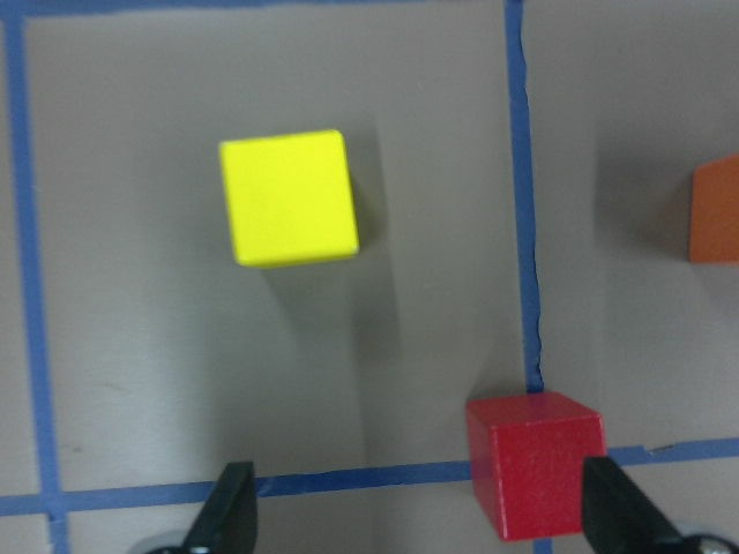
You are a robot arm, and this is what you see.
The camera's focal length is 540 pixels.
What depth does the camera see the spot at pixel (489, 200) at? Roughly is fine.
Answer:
0.27 m
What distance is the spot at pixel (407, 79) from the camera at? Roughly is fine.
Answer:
0.26 m
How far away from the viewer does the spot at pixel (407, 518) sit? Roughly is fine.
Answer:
0.27 m
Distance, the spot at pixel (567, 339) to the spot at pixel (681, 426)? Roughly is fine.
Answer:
0.08 m
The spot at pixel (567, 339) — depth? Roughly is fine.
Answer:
0.27 m
